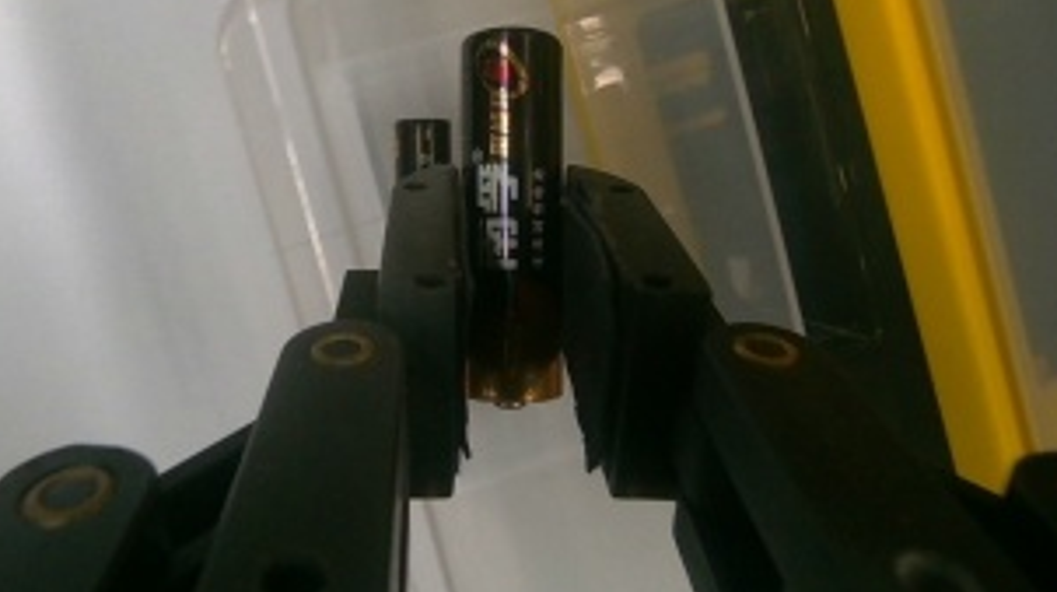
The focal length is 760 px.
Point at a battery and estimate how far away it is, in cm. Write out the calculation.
Pixel: (509, 54)
Opposite edges: (512, 29), (512, 404)
Span in pixels = 404 - 29 = 375 px
Physical span ~ 5.0 cm
Depth = focal length * physical span / span in pixels = 760 * 5.0 / 375 = 10.1 cm
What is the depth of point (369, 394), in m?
0.066
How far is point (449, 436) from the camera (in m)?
0.078
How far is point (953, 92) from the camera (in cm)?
11.1
